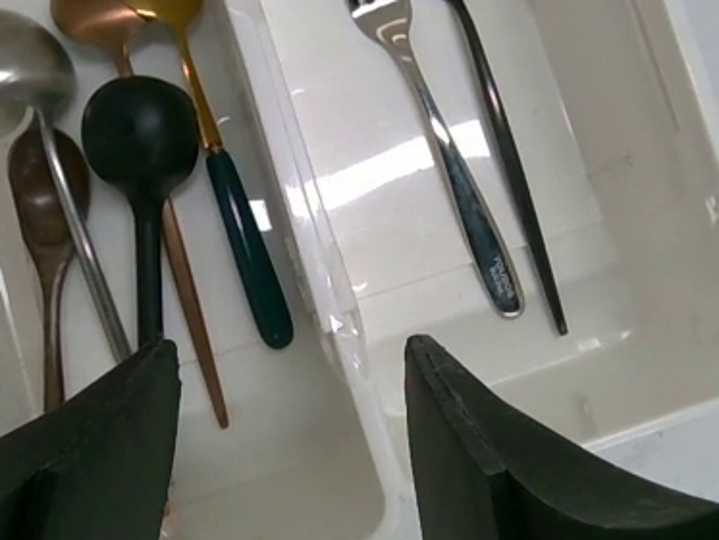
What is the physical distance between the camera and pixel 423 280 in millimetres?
332

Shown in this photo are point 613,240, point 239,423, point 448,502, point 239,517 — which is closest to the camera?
point 448,502

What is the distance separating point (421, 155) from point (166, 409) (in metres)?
0.224

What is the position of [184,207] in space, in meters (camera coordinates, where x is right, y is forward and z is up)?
(-0.074, 0.318, 0.026)

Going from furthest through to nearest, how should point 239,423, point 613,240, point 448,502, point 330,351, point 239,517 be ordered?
1. point 613,240
2. point 239,423
3. point 239,517
4. point 330,351
5. point 448,502

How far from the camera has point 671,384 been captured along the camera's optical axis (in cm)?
28.4

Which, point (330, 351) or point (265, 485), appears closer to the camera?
point (330, 351)

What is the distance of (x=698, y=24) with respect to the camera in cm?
35.6

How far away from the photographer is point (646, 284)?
12.84 inches

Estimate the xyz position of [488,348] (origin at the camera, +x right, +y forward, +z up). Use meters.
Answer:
(0.055, 0.334, -0.034)

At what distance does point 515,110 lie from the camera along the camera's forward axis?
1.115 feet

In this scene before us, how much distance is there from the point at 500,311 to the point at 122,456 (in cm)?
24.8

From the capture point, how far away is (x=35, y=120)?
0.296 metres

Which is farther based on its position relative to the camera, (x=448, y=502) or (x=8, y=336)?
(x=8, y=336)

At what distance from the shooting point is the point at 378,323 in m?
0.329

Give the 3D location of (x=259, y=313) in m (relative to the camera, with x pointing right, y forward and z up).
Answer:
(-0.041, 0.309, -0.018)

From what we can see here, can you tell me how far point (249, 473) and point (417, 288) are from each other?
4.14 inches

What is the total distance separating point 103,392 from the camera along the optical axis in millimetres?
111

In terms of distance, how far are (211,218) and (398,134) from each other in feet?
0.292

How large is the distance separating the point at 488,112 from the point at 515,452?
26.3cm

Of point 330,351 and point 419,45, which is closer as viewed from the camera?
point 330,351

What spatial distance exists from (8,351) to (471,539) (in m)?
0.267

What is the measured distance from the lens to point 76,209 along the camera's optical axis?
0.301m
